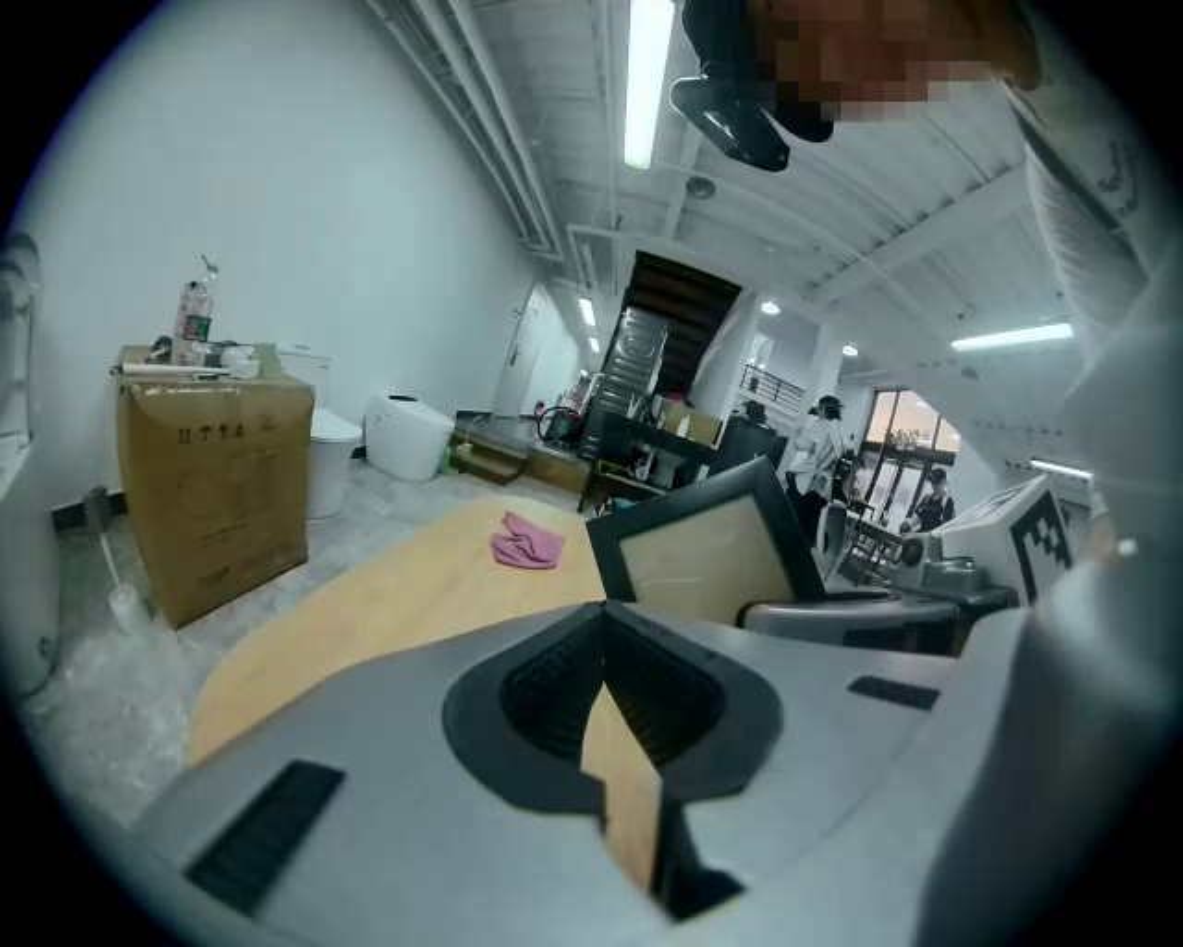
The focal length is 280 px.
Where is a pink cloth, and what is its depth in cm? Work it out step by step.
Pixel: (527, 541)
Endpoints: (496, 533), (558, 562)
Apparent size = √((558 − 496)² + (562 − 533)²) = 68 px
Actual size ≈ 16.0 cm
Depth = focal length × actual size / apparent size = 280 × 16.0 / 68 = 65.9 cm
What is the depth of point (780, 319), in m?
3.012
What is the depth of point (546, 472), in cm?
267.1
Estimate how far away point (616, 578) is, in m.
0.155
